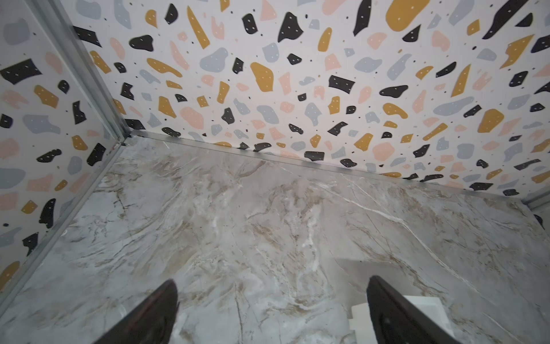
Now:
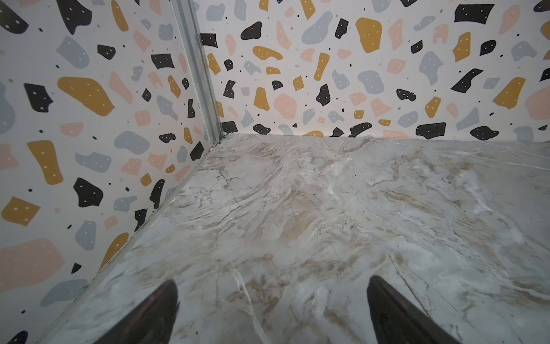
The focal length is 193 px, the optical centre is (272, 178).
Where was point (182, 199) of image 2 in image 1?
[75, 232]
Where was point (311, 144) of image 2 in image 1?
[214, 163]
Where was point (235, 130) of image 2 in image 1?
[143, 128]
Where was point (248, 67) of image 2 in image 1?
[145, 76]
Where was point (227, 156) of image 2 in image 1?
[127, 173]
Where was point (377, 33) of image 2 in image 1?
[269, 79]
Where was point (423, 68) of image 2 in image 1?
[307, 113]
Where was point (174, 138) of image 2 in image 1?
[59, 153]
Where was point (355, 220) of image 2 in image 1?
[223, 254]
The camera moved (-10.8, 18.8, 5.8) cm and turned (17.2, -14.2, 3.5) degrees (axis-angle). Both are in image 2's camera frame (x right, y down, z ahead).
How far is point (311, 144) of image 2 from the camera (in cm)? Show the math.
Match in image 1: (214, 163)
Lens distortion: small
With the camera's turn undone = (214, 163) rotated by (-17.2, 14.2, -3.5) degrees = (264, 223)
Parallax in y = 223 - 144 = 79 px
Pixels from centre = 223 - 178 = 45 px
Depth = (focal length * move down - pixels from centre * move ahead) / parallax = (193 * 18.8 - 45 * 5.8) / 79 = (3628.4 - 261) / 79 = 3367.4 / 79 = 42.6 cm
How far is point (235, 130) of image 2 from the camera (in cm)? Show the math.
Match in image 1: (143, 128)
Lens distortion: small
With the camera's turn undone = (143, 128) rotated by (-17.2, 14.2, -3.5) degrees = (205, 195)
Parallax in y = 195 - 130 = 65 px
Pixels from centre = 195 - 178 = 17 px
Depth = (focal length * move down - pixels from centre * move ahead) / parallax = (193 * 18.8 - 17 * 5.8) / 65 = (3628.4 - 98.6) / 65 = 3529.8 / 65 = 54.3 cm
